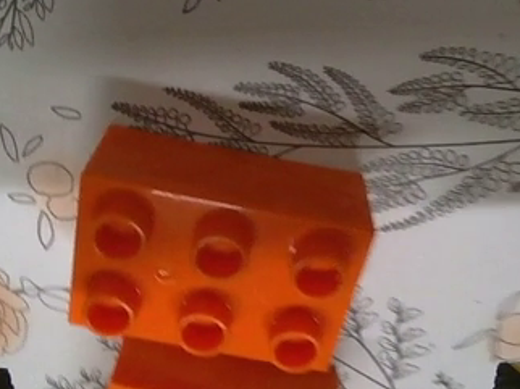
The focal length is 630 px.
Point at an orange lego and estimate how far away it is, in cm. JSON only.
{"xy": [217, 250], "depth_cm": 10.2}
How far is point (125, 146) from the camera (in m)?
0.108
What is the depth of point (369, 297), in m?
0.130
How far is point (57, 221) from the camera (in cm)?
12.5
